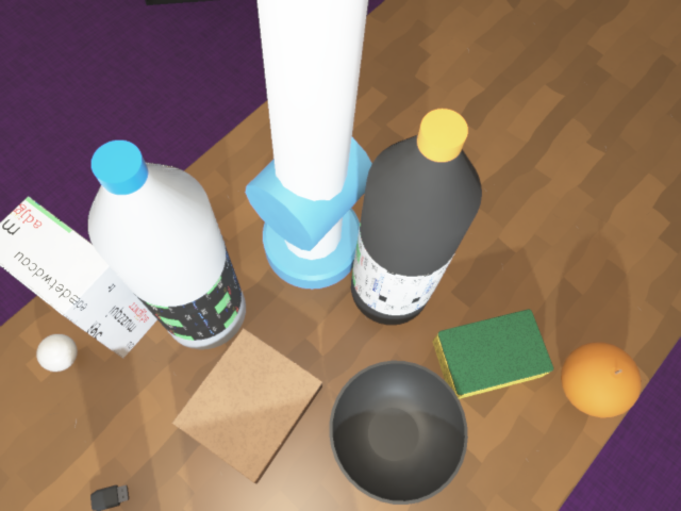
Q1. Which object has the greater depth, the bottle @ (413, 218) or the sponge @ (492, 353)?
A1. The sponge.

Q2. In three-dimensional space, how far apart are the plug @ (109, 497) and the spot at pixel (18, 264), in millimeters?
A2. About 240 mm.

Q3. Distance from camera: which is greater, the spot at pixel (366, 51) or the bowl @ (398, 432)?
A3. The spot at pixel (366, 51).

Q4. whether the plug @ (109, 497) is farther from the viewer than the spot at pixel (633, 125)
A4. No.

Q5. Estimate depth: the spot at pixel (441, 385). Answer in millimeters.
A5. About 594 mm.

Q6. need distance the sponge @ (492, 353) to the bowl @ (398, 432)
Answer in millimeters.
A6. About 124 mm.

